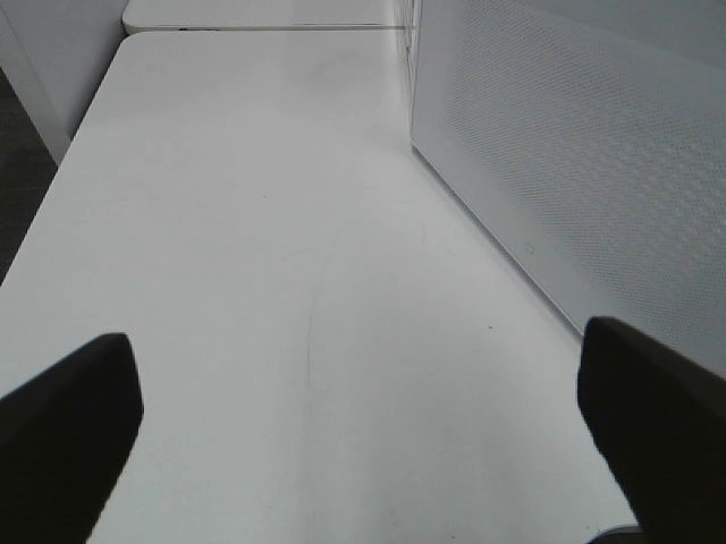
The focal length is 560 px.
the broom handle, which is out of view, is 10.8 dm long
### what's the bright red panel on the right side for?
the panel on the right is grey, not red, and the photo doesn't show what it's for.

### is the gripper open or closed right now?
it's open, with a wide gap between the fingers.

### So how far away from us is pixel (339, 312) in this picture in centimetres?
44

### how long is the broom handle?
the broom handle is 10.8 dm long.

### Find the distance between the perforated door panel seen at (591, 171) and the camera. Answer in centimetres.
34

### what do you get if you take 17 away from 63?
you get 46.

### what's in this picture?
two dark gripper fingers reach in over a smooth, pale, mostly empty surface, with a grey panel covered in a fine dotted texture on the right.

